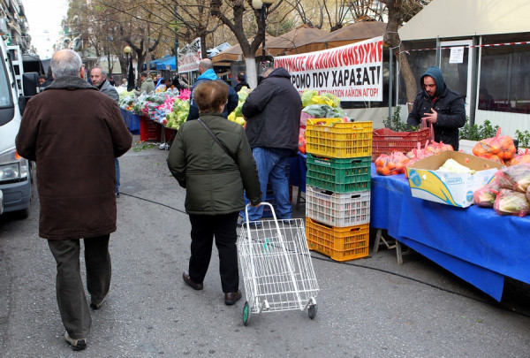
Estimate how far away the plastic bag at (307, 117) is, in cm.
734.4
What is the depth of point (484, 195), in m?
3.959
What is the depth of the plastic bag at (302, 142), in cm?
681.6
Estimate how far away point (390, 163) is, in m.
5.254
